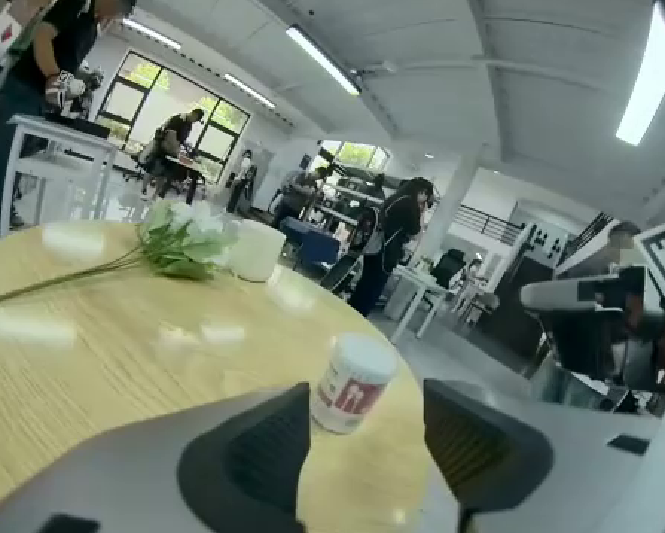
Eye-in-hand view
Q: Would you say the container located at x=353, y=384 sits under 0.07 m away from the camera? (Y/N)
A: N
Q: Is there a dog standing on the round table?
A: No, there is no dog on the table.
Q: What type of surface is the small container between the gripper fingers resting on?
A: A light wood-grain tabletop
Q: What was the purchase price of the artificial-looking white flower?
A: The price of the flower cannot be determined from the photo.
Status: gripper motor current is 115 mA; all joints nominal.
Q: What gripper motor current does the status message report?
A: The status message reports a gripper motor current of 115 mA.
